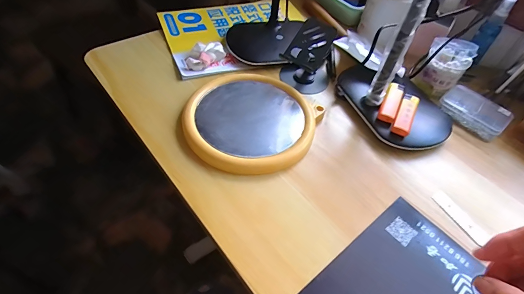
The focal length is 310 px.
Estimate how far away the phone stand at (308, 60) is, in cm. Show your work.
Edges: (309, 17), (309, 94)
Actual size ≈ 12.5 cm
Size in pixels = 94 − 17 = 77 px
Depth = focal length × actual size / size in pixels = 310 × 12.5 / 77 = 50.3 cm
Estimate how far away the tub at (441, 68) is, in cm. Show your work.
Edges: (460, 38), (429, 96)
Actual size ≈ 10.7 cm
Size in pixels = √((460 − 429)² + (96 − 38)²) = 66 px
Depth = focal length × actual size / size in pixels = 310 × 10.7 / 66 = 50.3 cm
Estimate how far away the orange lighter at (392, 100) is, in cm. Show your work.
Edges: (398, 83), (383, 121)
Actual size ≈ 6.1 cm
Size in pixels = √((398 − 383)² + (121 − 83)²) = 41 px
Depth = focal length × actual size / size in pixels = 310 × 6.1 / 41 = 46.1 cm
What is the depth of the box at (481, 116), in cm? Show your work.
Edges: (445, 93), (504, 130)
Actual size ≈ 11.0 cm
Size in pixels = √((504 − 445)² + (130 − 93)²) = 70 px
Depth = focal length × actual size / size in pixels = 310 × 11.0 / 70 = 48.7 cm
